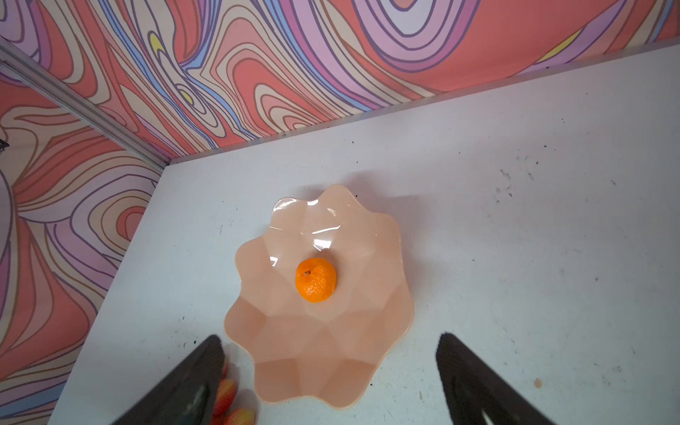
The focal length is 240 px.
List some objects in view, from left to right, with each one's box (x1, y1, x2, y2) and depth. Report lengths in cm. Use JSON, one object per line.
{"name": "beige scalloped bowl", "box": [225, 185, 414, 409], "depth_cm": 29.7}
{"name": "orange fruit", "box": [295, 258, 336, 303], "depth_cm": 32.0}

